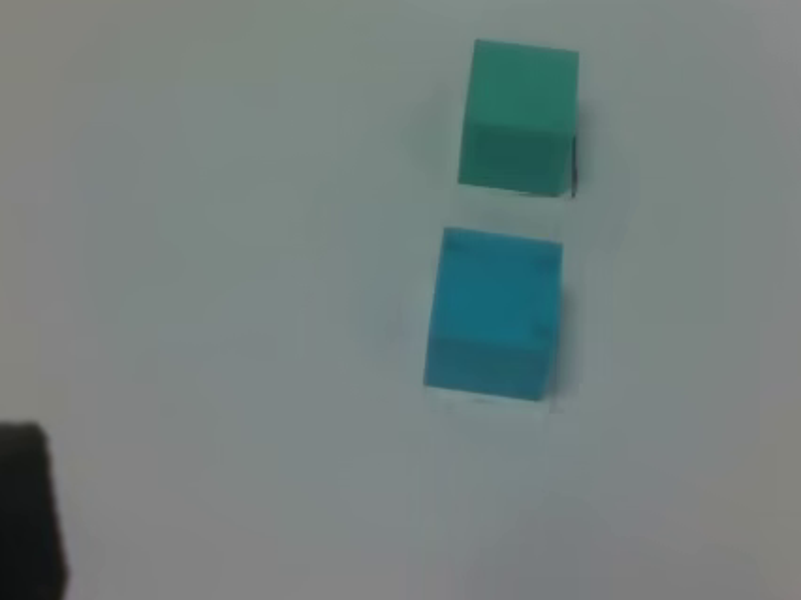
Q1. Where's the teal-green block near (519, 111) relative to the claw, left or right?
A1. Right

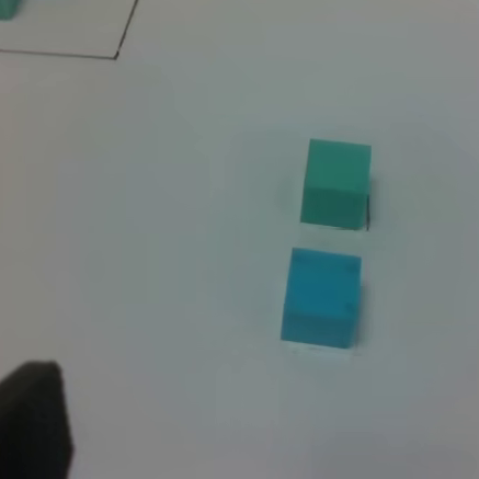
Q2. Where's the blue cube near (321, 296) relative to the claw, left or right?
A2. Right

